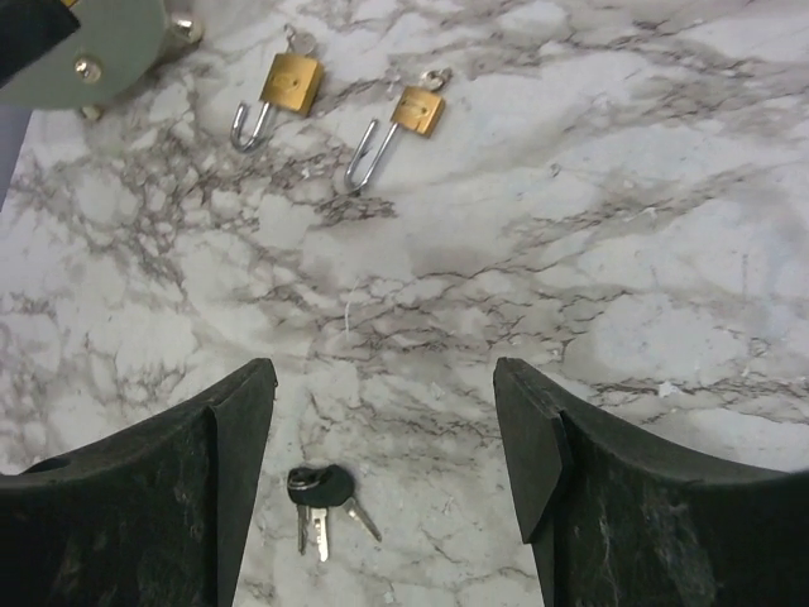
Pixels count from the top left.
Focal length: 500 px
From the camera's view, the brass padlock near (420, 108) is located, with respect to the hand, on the right.
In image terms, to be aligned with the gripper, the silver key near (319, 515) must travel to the right.
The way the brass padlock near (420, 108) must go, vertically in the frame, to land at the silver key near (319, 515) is down.
